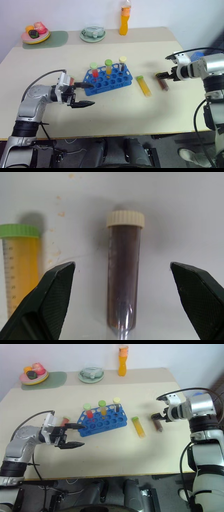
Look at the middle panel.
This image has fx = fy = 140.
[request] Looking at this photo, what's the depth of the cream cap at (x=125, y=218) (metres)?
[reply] 0.116 m.
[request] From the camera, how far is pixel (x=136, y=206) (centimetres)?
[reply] 13.5 cm.
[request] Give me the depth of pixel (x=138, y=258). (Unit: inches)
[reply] 5.1 in.
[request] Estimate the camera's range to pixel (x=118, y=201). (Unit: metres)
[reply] 0.138 m.
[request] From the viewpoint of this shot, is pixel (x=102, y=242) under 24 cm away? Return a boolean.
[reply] True
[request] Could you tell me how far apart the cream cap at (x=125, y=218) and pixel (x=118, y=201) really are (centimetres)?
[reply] 3.2 cm.
